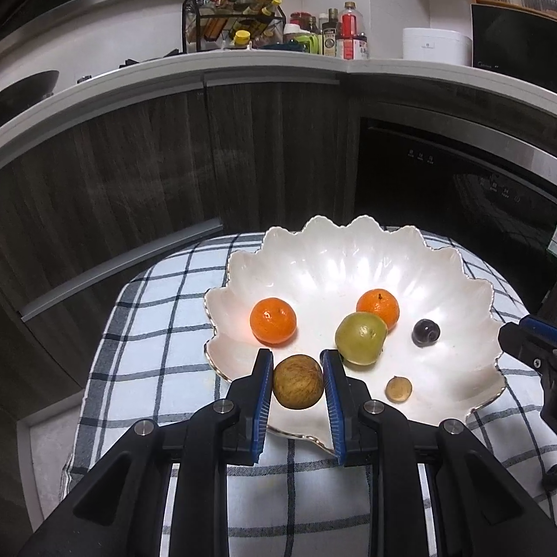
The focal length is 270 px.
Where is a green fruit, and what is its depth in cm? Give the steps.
Position in the image: (360, 338)
Endpoints: (351, 363), (368, 311)
Size in pixels = sqrt((368 - 351)**2 + (363 - 311)**2) = 55 px
True size ~ 4.8 cm
Distance = focal length * true size / size in pixels = 270 * 4.8 / 55 = 23.6 cm
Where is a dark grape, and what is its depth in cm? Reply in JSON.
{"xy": [426, 332], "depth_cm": 24.3}
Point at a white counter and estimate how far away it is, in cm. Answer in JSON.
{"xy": [258, 66], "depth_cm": 40.0}
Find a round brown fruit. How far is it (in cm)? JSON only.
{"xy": [299, 382], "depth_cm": 10.8}
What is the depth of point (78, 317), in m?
0.482
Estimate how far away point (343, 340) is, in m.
0.222
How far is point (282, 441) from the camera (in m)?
0.194
